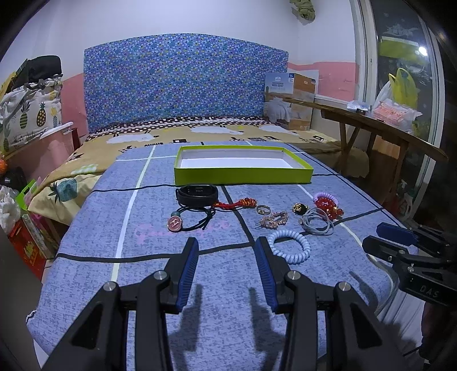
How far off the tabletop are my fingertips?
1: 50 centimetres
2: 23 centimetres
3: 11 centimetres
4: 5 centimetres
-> 4: 5 centimetres
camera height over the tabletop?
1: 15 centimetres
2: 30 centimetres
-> 1: 15 centimetres
